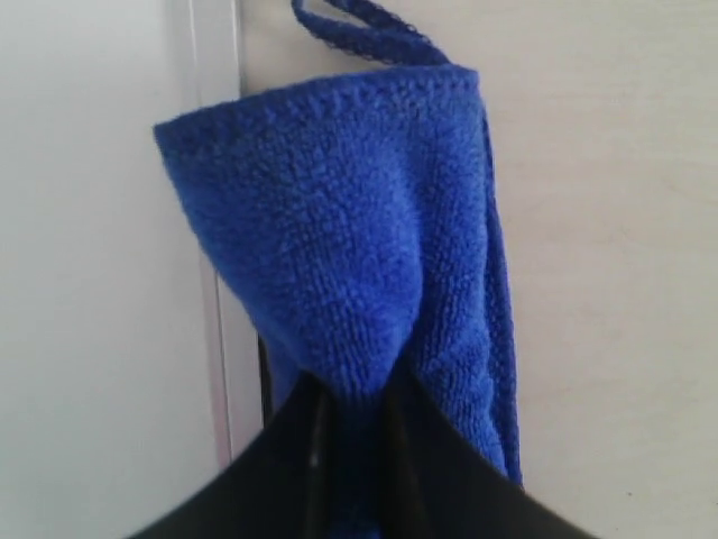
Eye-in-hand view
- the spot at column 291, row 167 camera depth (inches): 3.8
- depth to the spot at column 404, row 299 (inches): 4.2
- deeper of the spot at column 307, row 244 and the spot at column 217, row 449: spot at column 217, row 449
